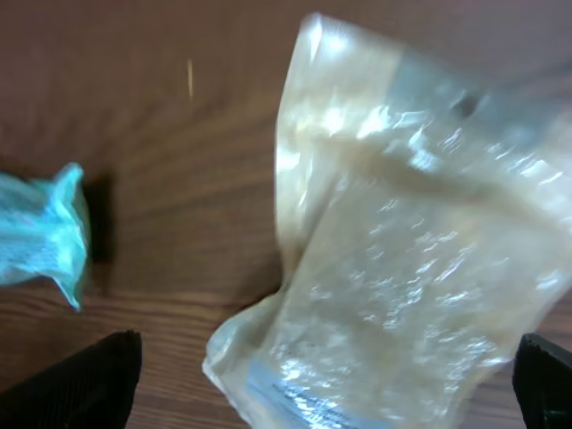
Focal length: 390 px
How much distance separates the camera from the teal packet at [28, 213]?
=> about 228 mm
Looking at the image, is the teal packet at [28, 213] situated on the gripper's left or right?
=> left
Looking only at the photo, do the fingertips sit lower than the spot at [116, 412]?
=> no
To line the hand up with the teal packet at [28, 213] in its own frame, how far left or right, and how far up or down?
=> left by 178 mm, then down by 24 mm
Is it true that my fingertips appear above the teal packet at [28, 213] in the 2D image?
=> no
